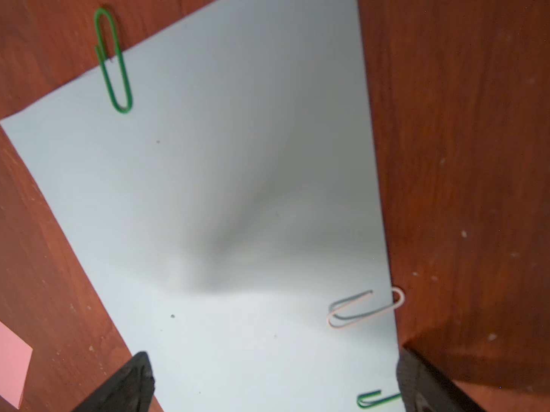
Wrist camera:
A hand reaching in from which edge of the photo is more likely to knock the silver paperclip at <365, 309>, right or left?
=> right
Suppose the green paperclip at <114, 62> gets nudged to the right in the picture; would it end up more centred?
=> yes
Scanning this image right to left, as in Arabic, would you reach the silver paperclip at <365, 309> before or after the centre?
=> before
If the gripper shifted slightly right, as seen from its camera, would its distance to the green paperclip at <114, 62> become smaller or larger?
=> larger
